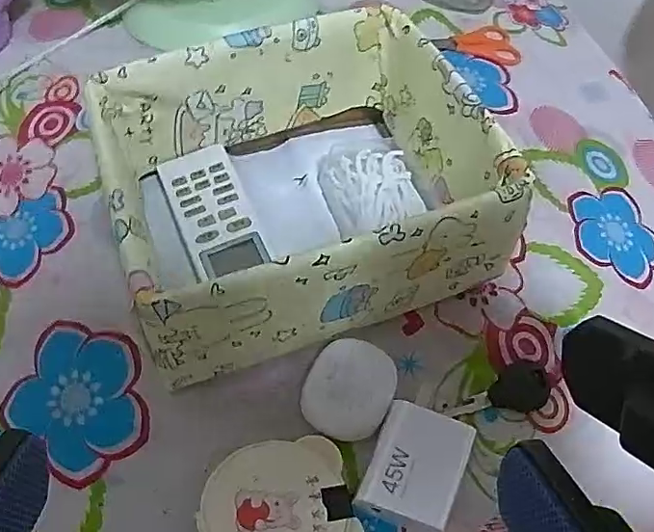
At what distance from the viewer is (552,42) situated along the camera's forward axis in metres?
0.52

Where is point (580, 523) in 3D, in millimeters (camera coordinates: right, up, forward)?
(41, -41, 82)

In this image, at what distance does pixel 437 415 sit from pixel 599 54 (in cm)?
42.2

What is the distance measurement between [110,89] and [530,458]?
0.940ft

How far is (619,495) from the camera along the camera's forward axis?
29.7 cm

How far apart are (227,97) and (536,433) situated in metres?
0.27

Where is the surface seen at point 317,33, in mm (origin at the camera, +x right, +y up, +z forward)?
(-4, 138, 334)

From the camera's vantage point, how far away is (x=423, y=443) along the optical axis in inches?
11.03

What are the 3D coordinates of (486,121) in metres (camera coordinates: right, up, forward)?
(0.086, 0.076, 0.300)

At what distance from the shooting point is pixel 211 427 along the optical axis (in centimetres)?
29.9

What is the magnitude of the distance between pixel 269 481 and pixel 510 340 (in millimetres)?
164

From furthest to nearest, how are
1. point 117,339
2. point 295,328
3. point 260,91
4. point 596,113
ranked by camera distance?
1. point 596,113
2. point 260,91
3. point 117,339
4. point 295,328

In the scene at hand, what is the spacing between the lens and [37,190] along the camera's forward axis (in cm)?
37.0

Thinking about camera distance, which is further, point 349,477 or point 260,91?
point 260,91

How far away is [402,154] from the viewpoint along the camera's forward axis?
377 mm

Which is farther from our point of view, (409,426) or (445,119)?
(445,119)

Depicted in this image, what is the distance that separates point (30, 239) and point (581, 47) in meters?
0.51

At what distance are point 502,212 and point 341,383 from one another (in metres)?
0.12

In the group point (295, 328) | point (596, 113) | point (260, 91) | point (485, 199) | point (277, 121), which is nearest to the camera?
point (485, 199)

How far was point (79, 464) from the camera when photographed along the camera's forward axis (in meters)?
0.28

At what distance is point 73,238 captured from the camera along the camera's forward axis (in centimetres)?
35.1

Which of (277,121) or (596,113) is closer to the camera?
(277,121)

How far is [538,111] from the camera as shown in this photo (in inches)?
17.92
